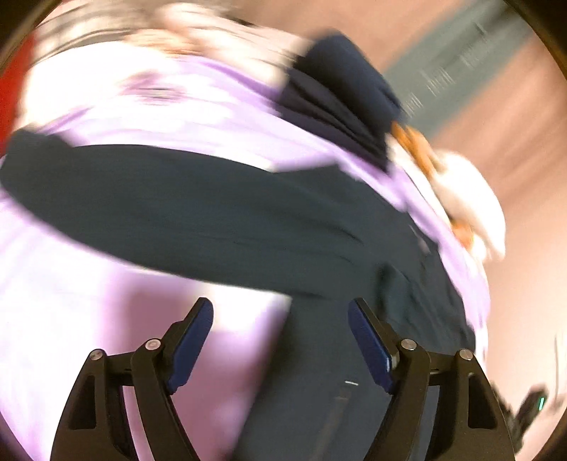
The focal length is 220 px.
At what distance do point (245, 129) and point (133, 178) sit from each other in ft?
0.686

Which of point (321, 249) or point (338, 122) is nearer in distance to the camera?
point (321, 249)

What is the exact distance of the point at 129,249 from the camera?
153 mm

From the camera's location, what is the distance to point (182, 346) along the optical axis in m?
0.072

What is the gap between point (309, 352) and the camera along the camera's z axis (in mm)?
193

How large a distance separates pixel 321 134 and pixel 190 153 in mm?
280

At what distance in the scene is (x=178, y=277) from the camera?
6.83 inches

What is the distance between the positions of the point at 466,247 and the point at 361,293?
630 mm

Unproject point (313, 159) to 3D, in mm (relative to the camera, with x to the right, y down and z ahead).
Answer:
(54, -148, 366)

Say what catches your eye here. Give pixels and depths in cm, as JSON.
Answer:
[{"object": "dark jacket", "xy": [213, 213], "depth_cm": 20.3}]

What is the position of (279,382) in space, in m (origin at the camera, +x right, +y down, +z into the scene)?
(-0.003, 0.125, 0.166)

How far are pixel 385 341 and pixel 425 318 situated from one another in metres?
0.353

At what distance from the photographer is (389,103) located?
0.369 m

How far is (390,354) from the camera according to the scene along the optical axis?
2.65 inches

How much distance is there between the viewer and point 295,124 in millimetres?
394

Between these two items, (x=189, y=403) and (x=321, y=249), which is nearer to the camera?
(x=189, y=403)

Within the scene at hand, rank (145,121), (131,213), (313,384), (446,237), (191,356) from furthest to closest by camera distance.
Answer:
(446,237)
(145,121)
(313,384)
(131,213)
(191,356)

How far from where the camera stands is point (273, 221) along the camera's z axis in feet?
0.761
